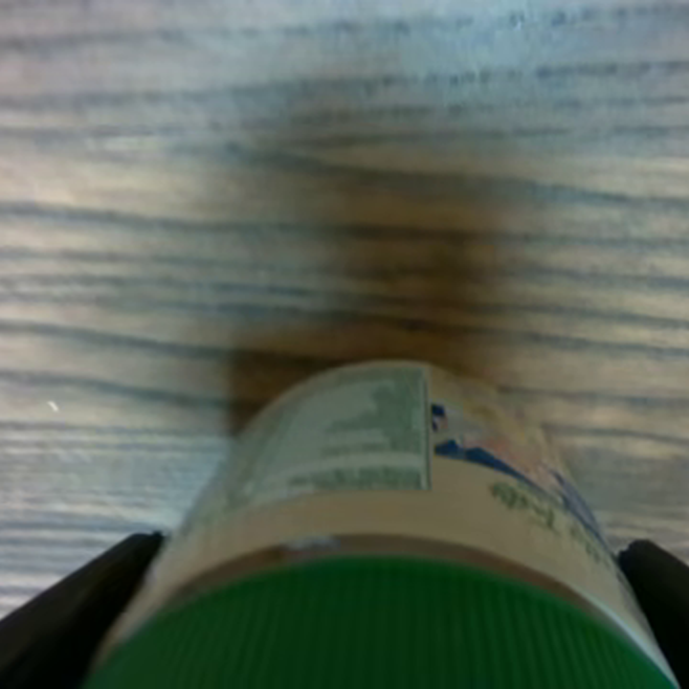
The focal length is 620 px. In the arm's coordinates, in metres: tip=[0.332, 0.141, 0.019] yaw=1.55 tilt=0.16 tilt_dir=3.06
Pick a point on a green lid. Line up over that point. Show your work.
Green lid: at (391, 622)
Where the gripper would land: (395, 485)
Offset right in the picture ≈ -0.001 m
Offset up in the picture ≈ 0.016 m (as if seen from straight overhead; perspective puts the point's pixel below the landing spot)
Picture right, in the arm's axes = (cos(yaw), sin(yaw)) = (cos(1.55), sin(1.55)) = (0.021, 1.000)
Picture up, in the arm's axes = (-sin(yaw), cos(yaw)) = (-1.000, 0.021)
Move = offset right * picture right + offset up * picture up = -0.001 * (0.021, 1.000) + 0.016 * (-1.000, 0.021) = (-0.016, -0.001) m
New position = tip + move = (0.332, 0.141) + (-0.016, -0.001) = (0.316, 0.140) m
Distance to move = sqrt((-0.016)^2 + (-0.001)^2) = 0.016 m
Lined up before moving (within 0.02 m)? 0.016 < 0.02, so yes
